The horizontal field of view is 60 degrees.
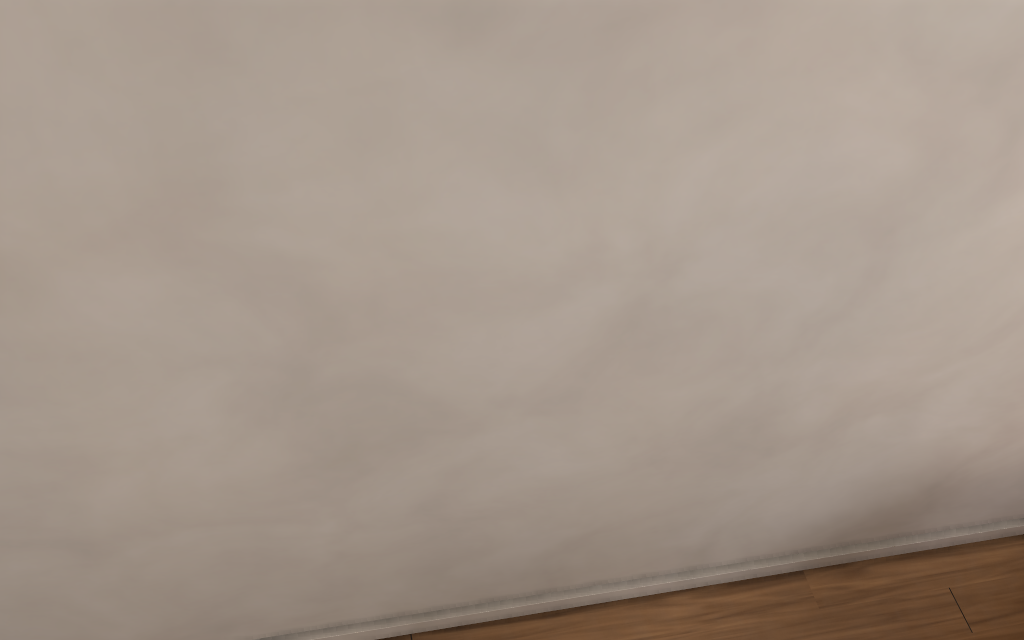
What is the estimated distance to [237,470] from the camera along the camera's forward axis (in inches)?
64.00

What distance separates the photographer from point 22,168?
39.94 inches

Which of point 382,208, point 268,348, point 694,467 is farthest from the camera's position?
point 694,467

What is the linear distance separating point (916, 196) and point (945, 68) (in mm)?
258

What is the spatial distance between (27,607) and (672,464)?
56.24 inches

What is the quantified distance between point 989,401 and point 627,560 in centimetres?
98.4

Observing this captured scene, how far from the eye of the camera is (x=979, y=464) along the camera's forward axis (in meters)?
2.368

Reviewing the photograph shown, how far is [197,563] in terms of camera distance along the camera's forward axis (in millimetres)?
1888

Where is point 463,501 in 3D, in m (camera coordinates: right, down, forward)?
(-0.105, 0.393, 1.914)

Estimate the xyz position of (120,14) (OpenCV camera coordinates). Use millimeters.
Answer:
(-396, -309, 894)

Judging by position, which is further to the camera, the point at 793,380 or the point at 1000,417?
the point at 1000,417

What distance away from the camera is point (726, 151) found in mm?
1228

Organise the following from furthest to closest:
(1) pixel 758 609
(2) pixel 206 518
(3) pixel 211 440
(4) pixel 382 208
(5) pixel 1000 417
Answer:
(1) pixel 758 609, (5) pixel 1000 417, (2) pixel 206 518, (3) pixel 211 440, (4) pixel 382 208

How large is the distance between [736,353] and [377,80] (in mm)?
927

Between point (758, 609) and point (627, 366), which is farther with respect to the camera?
point (758, 609)

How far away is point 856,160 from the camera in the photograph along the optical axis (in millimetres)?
1298

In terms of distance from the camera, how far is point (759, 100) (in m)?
1.165

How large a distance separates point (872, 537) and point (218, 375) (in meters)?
2.084

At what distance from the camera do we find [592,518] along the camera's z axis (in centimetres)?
212.7

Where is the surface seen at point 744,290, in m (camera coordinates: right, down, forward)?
(0.395, -0.050, 1.502)

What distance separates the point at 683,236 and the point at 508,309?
0.971 ft

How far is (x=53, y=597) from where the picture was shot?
187.6 centimetres

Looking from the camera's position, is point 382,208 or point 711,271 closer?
point 382,208
